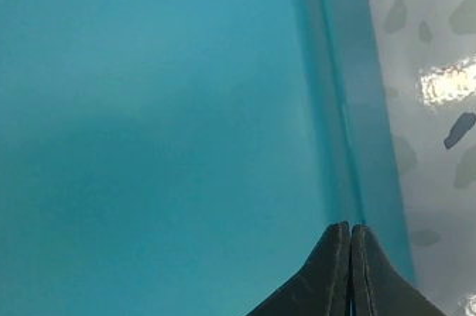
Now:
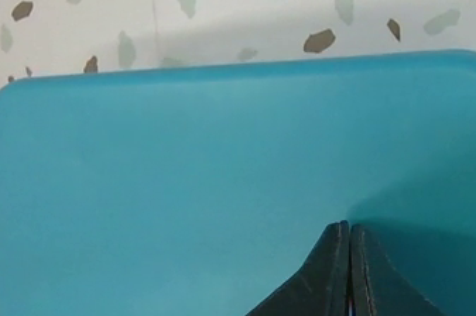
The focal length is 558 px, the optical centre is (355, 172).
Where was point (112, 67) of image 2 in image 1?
out of view
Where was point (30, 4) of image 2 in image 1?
out of view
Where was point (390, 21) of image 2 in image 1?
out of view
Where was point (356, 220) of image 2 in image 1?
moved
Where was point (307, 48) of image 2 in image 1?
out of view
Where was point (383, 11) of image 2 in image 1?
out of view
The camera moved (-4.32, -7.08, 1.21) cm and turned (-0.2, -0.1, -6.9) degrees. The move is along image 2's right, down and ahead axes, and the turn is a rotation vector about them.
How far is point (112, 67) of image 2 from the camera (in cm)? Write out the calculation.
In image 1: out of view, so can't triangulate
Depth by eye ≈ 25.7 cm
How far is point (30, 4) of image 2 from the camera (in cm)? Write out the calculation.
In image 1: out of view, so can't triangulate
Depth by eye ≈ 27.0 cm
